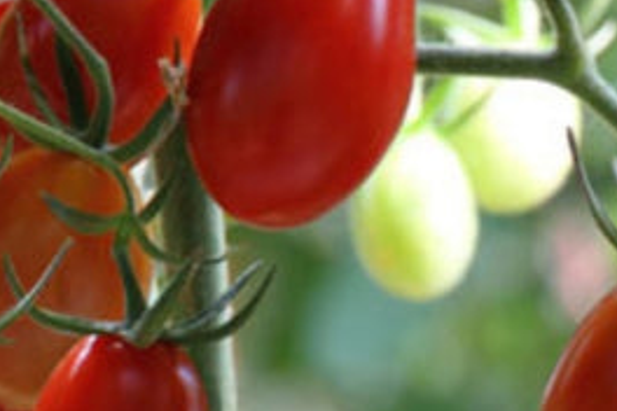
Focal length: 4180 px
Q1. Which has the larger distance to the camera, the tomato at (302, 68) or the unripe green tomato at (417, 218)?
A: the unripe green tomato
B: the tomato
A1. A

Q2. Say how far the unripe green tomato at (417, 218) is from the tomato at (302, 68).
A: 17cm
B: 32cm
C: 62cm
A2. A

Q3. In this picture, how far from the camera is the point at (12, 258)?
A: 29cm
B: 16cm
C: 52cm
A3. C

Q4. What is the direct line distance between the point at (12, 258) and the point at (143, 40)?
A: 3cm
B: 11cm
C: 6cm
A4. A

